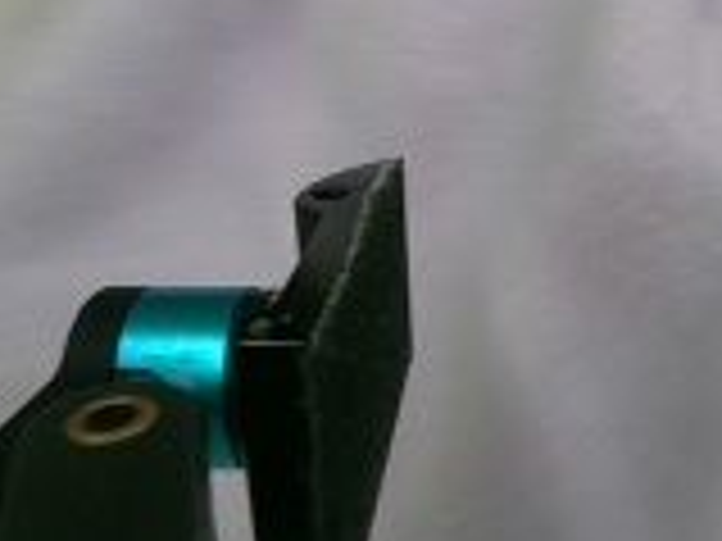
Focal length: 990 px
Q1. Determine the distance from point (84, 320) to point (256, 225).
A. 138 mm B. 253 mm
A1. A. 138 mm

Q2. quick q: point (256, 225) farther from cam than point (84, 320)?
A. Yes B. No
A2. A. Yes

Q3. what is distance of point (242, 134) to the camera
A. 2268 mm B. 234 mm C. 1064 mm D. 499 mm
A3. B. 234 mm

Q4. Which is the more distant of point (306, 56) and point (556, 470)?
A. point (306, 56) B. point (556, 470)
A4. A. point (306, 56)

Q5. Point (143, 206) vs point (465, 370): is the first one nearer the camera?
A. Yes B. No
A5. B. No

